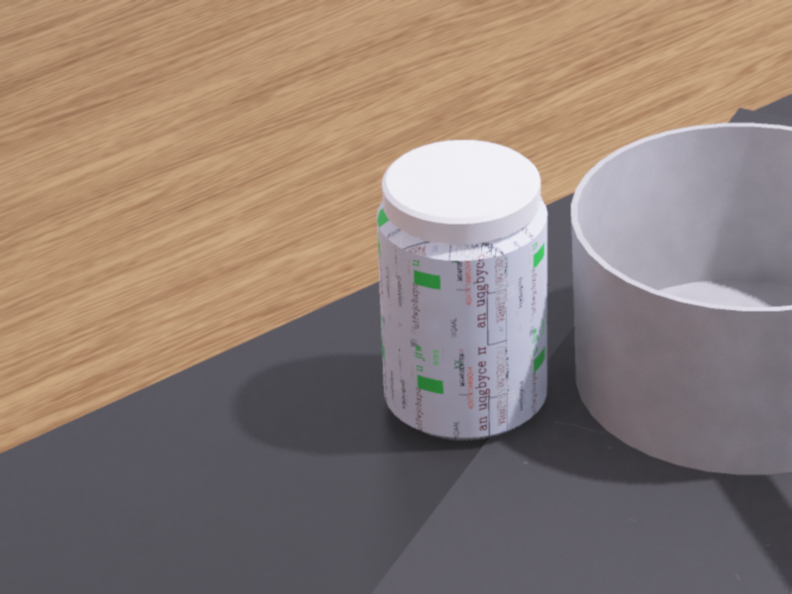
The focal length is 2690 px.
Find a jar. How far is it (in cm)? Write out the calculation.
Location: (463, 289)
Opposite edges: (461, 141), (461, 440)
Span in pixels = 440 − 141 = 299 px
Physical span ≈ 14.3 cm
Distance = focal length × physical span / span in pixels = 2690 × 14.3 / 299 = 128.7 cm
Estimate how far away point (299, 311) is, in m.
2.811
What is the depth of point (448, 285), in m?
1.244
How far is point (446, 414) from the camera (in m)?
1.285
